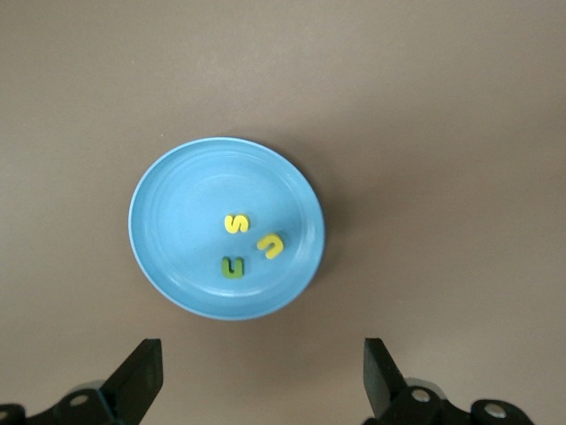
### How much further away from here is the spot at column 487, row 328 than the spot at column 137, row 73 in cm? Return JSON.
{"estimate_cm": 8.7}

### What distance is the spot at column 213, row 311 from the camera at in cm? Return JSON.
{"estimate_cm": 38.0}

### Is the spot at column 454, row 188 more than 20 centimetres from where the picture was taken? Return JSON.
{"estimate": true}

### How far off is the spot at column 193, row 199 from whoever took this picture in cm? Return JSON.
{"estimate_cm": 35.6}

